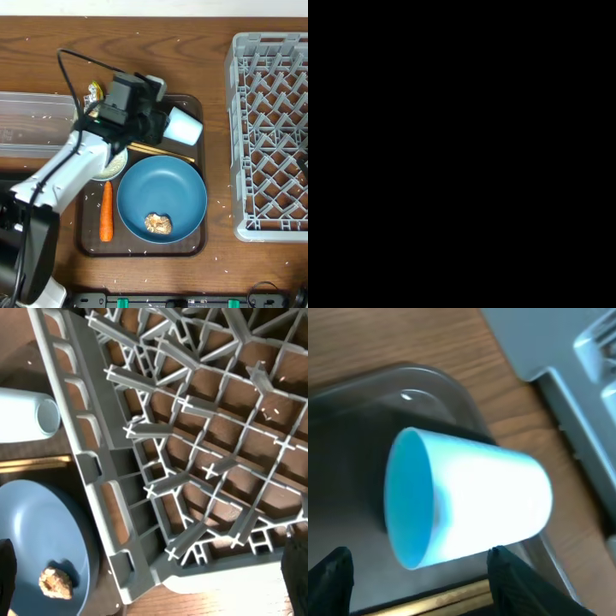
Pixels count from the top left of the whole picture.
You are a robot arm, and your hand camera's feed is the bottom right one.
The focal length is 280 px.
the small light-blue cup near x=466, y=509 maximum length (inches): 3.9
the small light-blue cup near x=466, y=509 physical width (inches): 2.5
line length the small light-blue cup near x=466, y=509 to the chopsticks near x=444, y=598 (inches): 3.4
